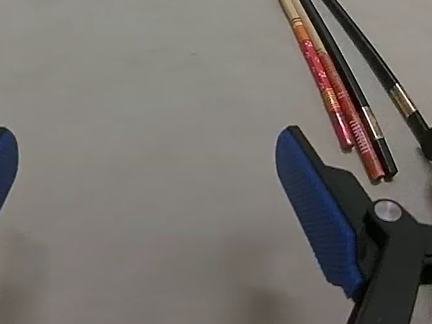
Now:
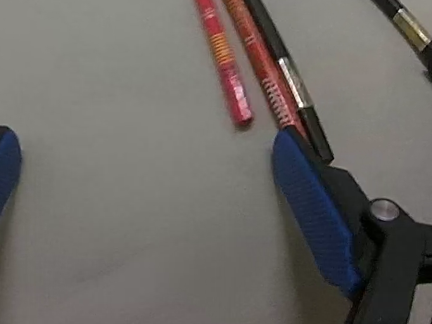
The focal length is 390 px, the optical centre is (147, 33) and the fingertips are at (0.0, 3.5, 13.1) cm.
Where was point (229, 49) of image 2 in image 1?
[334, 100]
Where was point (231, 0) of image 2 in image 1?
[328, 66]
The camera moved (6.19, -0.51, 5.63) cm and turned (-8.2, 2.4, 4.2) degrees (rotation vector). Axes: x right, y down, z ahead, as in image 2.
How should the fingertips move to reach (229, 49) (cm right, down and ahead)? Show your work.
Match in image 1: (334, 100)
Lens distortion: too large to triangulate
Estimated depth ≈ 13.7 cm
Right of the camera = (x - centre x) · depth / focal length = (229 - 147) · 13.7 / 390 = 2.9 cm
Down from the camera = (y - centre y) · depth / focal length = (49 - 33) · 13.7 / 390 = 0.6 cm
Offset = (right, down, depth) - fingertips = (2.9, 0.6, 13.7) - (0.0, 3.5, 13.1) = (2.9, -2.9, 0.6) cm
Would closing now pinch that exact spot? no
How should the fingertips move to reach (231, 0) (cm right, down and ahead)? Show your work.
Match in image 1: (328, 66)
Lens distortion: too large to triangulate
Estimated depth ≈ 15.0 cm
Right of the camera = (x - centre x) · depth / focal length = (231 - 147) · 15.0 / 390 = 3.2 cm
Down from the camera = (y - centre y) · depth / focal length = (0 - 33) · 15.0 / 390 = -1.3 cm
Offset = (right, down, depth) - fingertips = (3.2, -1.3, 15.0) - (0.0, 3.5, 13.1) = (3.2, -4.8, 1.9) cm
Would closing now pinch that exact spot? no
